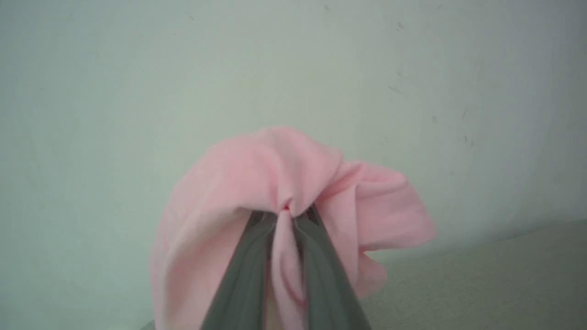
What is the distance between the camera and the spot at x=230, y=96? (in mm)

375 mm

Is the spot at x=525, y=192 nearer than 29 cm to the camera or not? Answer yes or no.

no

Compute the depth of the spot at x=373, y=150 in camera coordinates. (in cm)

43.4 cm

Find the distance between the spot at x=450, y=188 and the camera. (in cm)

48.7 cm

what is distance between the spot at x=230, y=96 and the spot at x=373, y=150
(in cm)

27.9 cm

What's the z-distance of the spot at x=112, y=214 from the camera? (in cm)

43.8 cm

